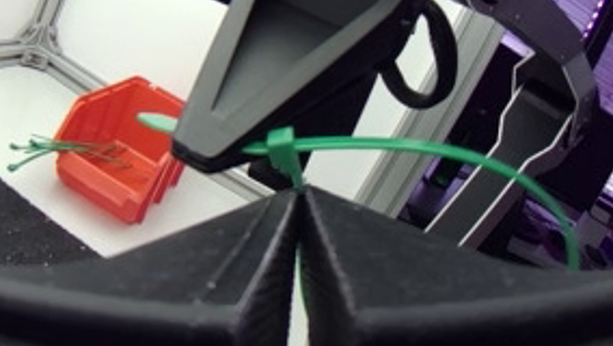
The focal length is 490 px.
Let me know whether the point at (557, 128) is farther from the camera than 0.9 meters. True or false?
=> False.
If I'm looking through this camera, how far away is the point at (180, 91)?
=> Approx. 0.869 meters.
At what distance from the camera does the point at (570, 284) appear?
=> Approx. 0.044 meters.
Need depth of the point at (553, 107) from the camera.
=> Approx. 0.400 meters.
